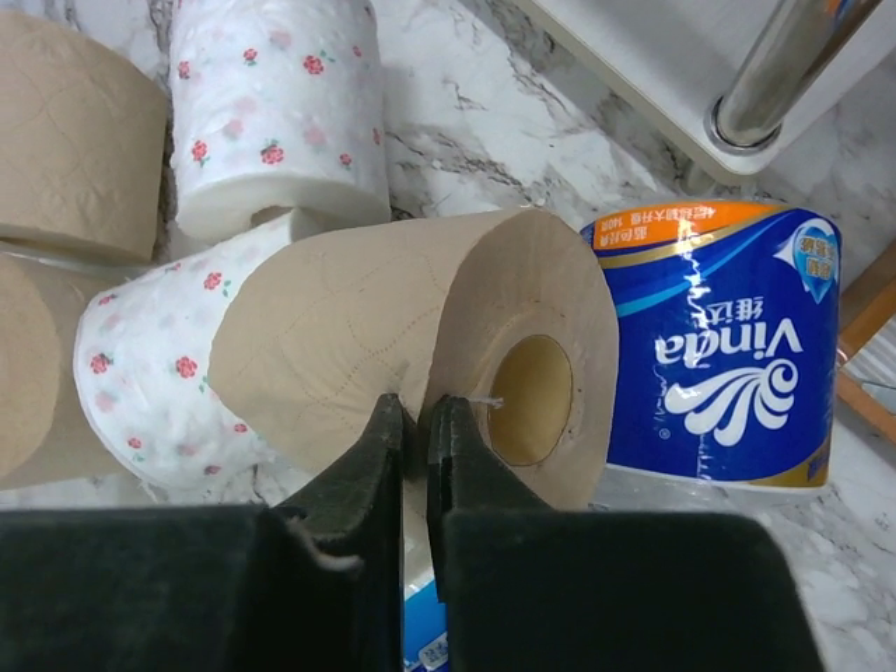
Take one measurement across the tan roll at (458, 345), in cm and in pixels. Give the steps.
True size ≈ 14.3 cm
Edges: (226, 313), (616, 368)
Size in pixels = √((616 - 226)² + (368 - 313)²) = 394 px
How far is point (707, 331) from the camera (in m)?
0.19
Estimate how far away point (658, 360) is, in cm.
19.9
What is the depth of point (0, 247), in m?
0.31
